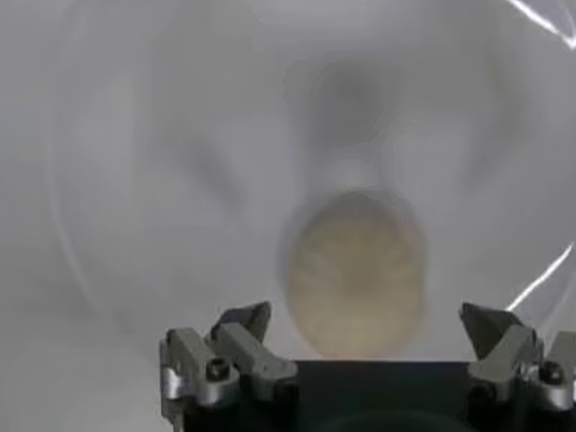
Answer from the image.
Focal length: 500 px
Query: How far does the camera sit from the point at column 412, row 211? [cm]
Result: 30
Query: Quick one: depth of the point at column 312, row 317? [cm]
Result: 30
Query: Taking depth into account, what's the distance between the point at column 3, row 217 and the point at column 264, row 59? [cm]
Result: 17
